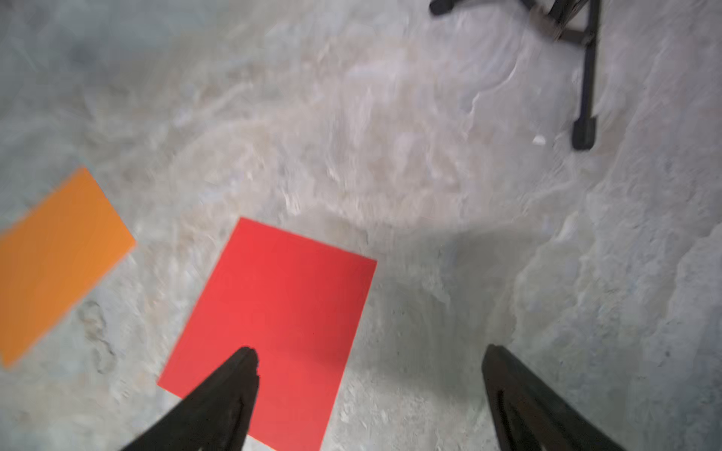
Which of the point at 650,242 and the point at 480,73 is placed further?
the point at 480,73

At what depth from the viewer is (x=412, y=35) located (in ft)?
0.872

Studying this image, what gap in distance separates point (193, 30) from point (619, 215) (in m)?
0.486

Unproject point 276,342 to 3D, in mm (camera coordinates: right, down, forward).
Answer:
(-64, 79, 177)

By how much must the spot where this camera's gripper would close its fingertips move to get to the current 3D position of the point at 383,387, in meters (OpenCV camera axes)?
(0.009, 0.047, 0.066)

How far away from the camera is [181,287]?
20.1cm

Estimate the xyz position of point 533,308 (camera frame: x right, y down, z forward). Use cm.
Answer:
(10.8, 5.3, 16.6)

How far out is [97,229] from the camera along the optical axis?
23.2 centimetres

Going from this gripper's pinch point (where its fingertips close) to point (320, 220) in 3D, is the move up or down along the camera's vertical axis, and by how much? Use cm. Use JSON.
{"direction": "up", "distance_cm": 5.2}

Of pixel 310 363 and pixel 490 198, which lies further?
pixel 490 198

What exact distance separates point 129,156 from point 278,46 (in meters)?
0.192

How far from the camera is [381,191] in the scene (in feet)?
0.686

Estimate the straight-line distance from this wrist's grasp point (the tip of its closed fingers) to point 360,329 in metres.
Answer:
0.081

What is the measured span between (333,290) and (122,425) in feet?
0.535

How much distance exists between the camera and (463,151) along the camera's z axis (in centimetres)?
21.2

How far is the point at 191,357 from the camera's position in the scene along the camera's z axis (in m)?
0.181

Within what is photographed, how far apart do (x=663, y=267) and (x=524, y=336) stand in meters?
0.102

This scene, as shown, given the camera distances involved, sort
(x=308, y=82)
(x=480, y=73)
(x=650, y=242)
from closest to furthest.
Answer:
(x=650, y=242)
(x=480, y=73)
(x=308, y=82)

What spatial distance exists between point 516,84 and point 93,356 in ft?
1.312

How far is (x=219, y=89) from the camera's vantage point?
0.912 ft

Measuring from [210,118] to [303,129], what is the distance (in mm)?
106

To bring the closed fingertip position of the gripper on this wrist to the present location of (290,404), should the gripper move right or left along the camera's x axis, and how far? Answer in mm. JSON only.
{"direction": "left", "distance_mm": 50}

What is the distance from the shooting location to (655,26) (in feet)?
0.758

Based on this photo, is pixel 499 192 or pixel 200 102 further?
pixel 200 102

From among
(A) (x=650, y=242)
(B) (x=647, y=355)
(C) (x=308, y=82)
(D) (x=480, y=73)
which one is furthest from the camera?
(C) (x=308, y=82)

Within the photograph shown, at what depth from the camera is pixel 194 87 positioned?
0.285 metres

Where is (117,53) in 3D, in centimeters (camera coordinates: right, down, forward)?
(-32.7, -20.6, 33.0)
